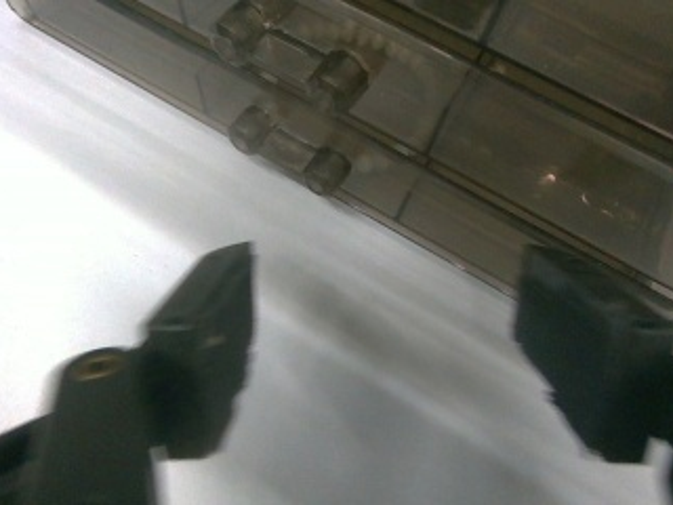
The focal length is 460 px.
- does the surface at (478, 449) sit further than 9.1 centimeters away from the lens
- Yes.
